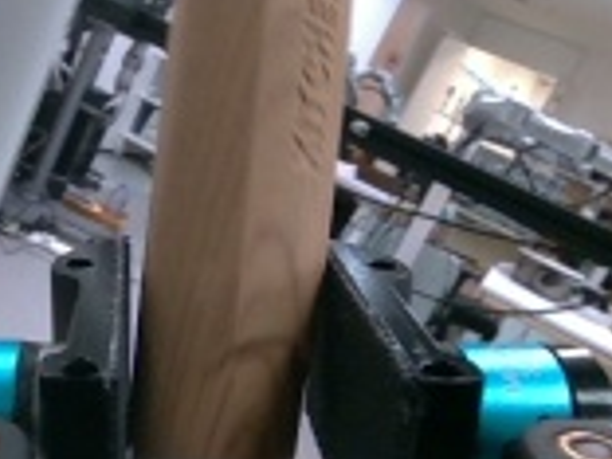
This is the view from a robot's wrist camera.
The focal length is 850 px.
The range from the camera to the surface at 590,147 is 2.9 metres.
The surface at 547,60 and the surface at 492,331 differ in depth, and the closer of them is the surface at 492,331.
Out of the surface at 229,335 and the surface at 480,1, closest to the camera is the surface at 229,335.
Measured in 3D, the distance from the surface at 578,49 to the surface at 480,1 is 0.6 metres.
